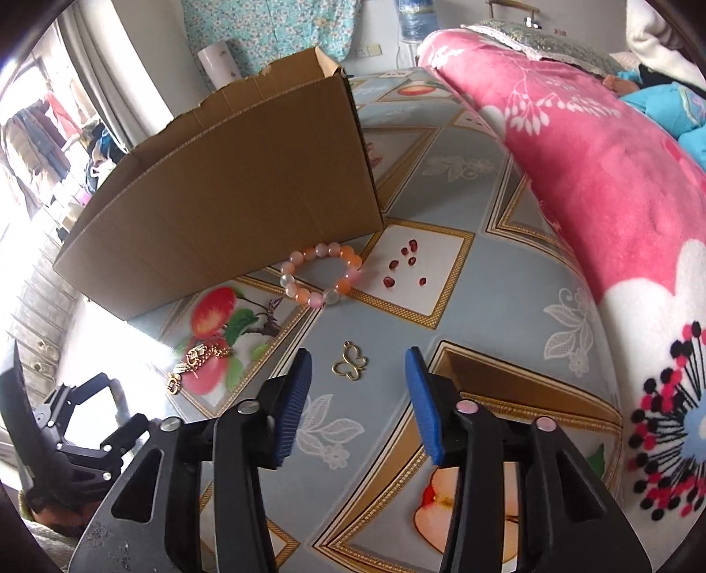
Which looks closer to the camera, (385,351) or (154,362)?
(385,351)

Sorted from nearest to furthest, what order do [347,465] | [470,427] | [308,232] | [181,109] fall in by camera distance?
1. [470,427]
2. [347,465]
3. [308,232]
4. [181,109]

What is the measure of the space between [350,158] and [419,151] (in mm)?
118

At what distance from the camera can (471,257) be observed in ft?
0.485

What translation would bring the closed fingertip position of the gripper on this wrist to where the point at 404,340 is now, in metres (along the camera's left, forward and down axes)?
(-0.022, 0.009, -0.010)

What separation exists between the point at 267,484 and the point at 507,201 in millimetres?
229

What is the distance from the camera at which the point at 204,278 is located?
0.188m

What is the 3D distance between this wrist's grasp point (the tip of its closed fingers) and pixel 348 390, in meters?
0.018

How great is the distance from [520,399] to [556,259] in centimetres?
8.6

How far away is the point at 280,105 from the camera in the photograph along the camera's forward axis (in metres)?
0.096

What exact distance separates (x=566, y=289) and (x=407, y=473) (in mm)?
127

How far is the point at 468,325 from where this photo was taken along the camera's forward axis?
13.0cm

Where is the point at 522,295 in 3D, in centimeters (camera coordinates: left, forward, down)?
(-8.6, 12.6, 0.3)

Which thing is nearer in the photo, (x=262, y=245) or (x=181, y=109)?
(x=262, y=245)

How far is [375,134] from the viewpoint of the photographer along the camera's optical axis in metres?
0.257

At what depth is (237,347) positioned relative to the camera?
0.537ft

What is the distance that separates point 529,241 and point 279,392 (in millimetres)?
155

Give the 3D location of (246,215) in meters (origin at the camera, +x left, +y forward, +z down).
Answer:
(0.068, 0.147, -0.044)

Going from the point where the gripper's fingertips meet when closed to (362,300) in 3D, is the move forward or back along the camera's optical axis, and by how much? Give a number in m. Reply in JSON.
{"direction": "forward", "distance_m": 0.030}

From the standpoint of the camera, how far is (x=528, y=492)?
0.048 m

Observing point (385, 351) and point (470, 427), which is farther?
point (385, 351)

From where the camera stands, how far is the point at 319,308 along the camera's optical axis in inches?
6.41

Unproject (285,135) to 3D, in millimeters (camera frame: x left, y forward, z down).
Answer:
(36, 110, -73)

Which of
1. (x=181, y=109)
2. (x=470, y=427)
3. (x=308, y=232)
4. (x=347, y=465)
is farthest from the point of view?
(x=181, y=109)

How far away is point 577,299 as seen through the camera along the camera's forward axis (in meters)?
0.116

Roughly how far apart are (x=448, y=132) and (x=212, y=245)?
0.754 ft

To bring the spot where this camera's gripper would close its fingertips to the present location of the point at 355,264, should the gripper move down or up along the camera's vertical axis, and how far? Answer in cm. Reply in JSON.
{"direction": "up", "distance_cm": 5.2}
